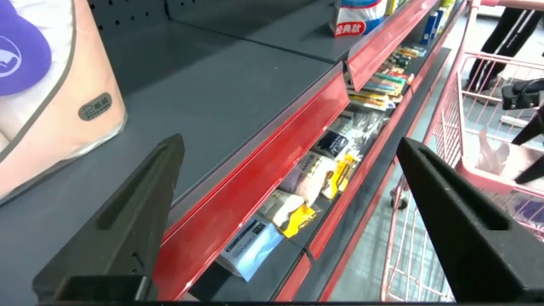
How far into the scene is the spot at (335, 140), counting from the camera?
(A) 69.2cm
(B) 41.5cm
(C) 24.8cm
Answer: (A) 69.2cm
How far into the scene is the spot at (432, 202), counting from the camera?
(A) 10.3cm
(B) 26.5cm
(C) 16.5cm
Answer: (A) 10.3cm
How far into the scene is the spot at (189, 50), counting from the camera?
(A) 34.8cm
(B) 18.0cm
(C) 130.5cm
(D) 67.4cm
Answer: (A) 34.8cm
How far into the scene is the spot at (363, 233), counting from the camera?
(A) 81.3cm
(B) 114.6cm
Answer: (B) 114.6cm
